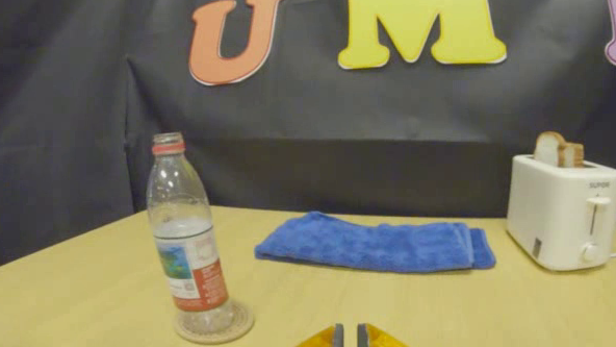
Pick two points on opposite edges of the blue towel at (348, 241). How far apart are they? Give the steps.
Actual span ≈ 37.3 cm
Edges: (270, 235), (492, 252)
Apparent span = √((492 − 270)² + (252 − 235)²) = 223 px
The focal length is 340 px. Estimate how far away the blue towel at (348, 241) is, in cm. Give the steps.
Distance = focal length × actual span / apparent span = 340 × 37.3 / 223 = 56.9 cm
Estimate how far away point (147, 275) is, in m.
0.46
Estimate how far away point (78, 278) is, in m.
0.42
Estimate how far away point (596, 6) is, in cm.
45.5
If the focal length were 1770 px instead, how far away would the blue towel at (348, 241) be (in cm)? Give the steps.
Distance = focal length × actual span / apparent span = 1770 × 37.3 / 223 = 296.1 cm
